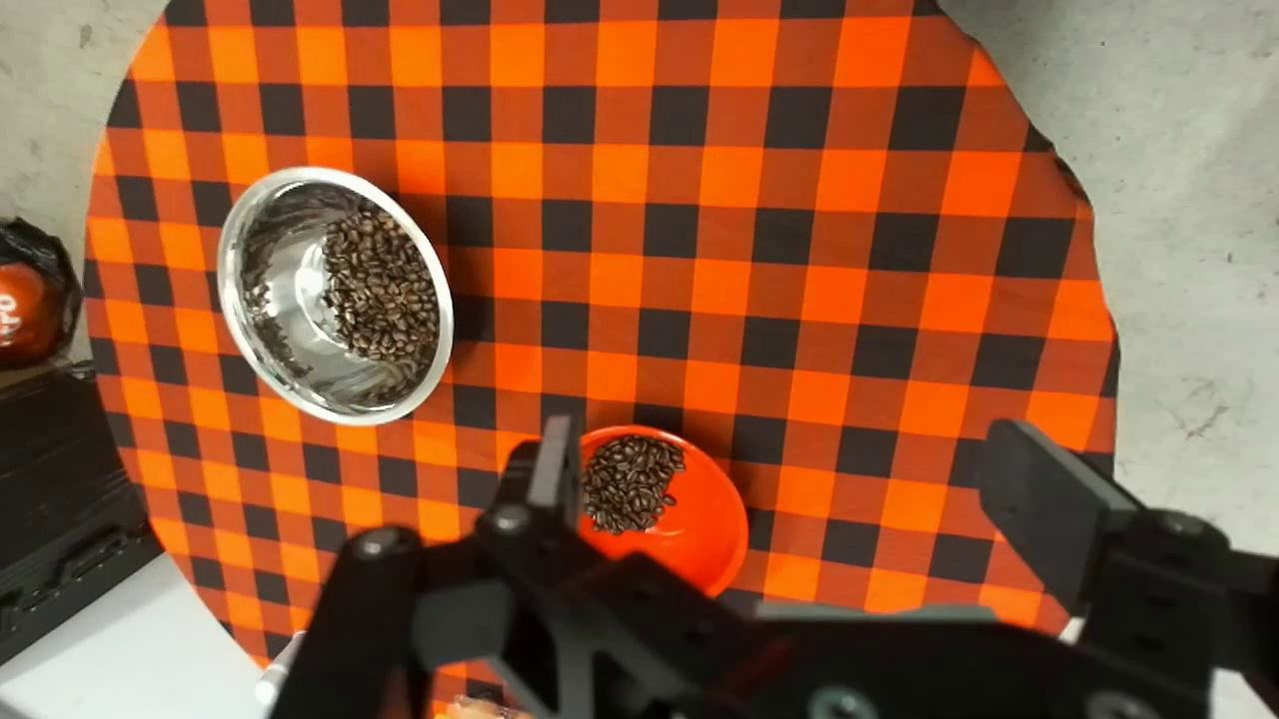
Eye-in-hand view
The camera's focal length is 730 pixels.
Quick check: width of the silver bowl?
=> roughly 19.7 cm
